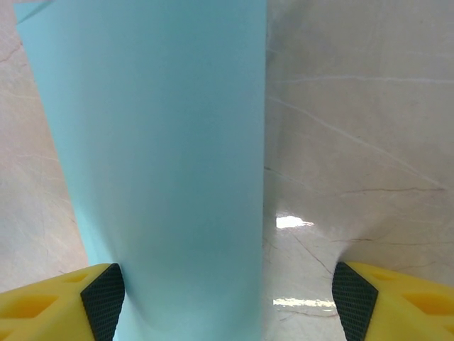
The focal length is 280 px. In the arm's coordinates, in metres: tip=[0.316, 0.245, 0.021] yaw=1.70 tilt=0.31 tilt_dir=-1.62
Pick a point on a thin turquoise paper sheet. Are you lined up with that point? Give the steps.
Thin turquoise paper sheet: at (152, 84)
Spot straight below the gripper: (233, 262)
Error right in the picture ≈ -0.025 m
Error up in the picture ≈ 0.060 m
Picture right, in the arm's axes = (cos(yaw), sin(yaw)) = (cos(1.70), sin(1.70)) = (-0.129, 0.992)
Picture up, in the arm's axes = (-sin(yaw), cos(yaw)) = (-0.992, -0.129)
Move = error right * picture right + error up * picture up = -0.025 * (-0.129, 0.992) + 0.060 * (-0.992, -0.129) = (-0.056, -0.033) m
Target = tip + move = (0.316, 0.245) + (-0.056, -0.033) = (0.260, 0.212) m
Distance to move = sqrt((-0.056)^2 + (-0.033)^2) = 0.065 m
Lined up (within 0.02 m)? 0.065 >= 0.02, so no
